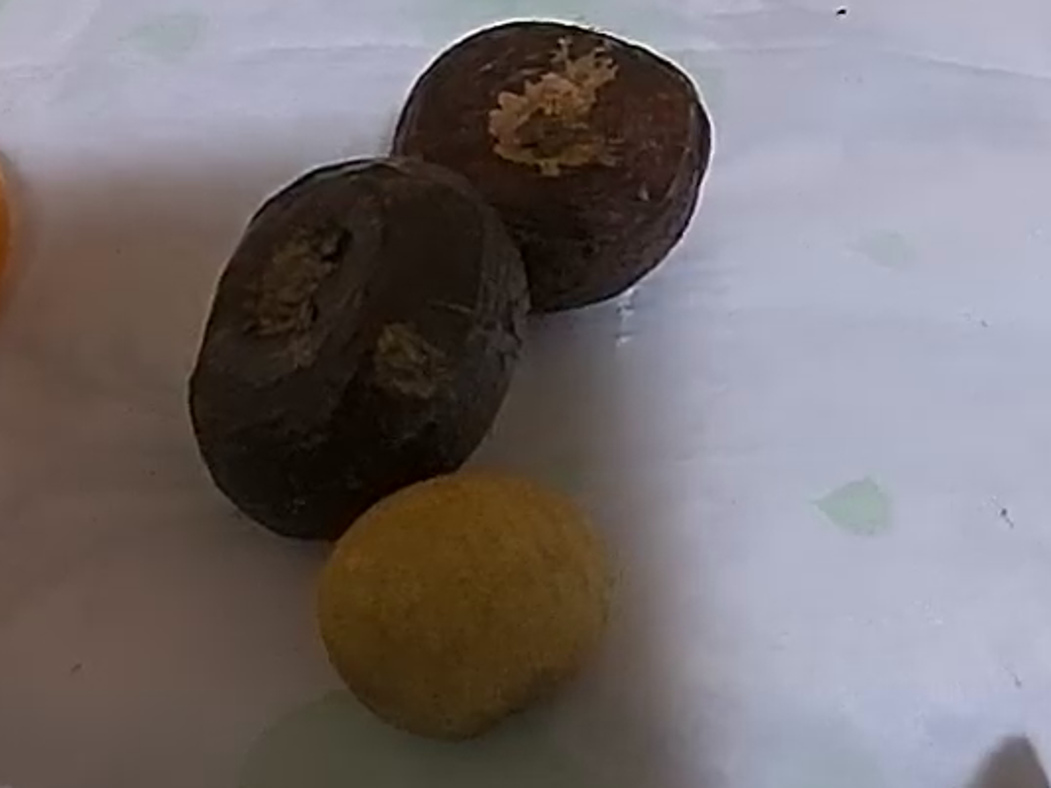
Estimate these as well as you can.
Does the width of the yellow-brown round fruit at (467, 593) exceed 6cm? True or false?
false

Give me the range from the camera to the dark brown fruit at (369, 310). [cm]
Maybe 11.8cm.

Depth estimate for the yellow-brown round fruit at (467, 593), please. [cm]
Maybe 10.9cm.

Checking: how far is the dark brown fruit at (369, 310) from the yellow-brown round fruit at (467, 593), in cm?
roughly 3.0cm

